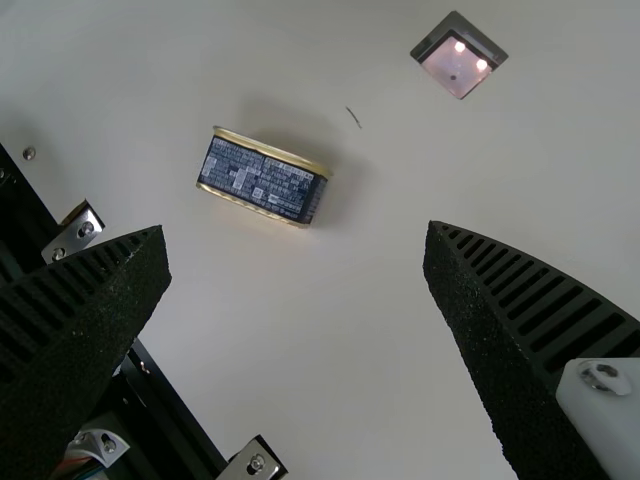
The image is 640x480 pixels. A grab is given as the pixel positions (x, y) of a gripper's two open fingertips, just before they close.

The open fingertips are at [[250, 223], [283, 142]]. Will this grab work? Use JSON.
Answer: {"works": true}

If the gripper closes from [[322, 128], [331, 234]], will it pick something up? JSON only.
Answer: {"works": false, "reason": "slips"}

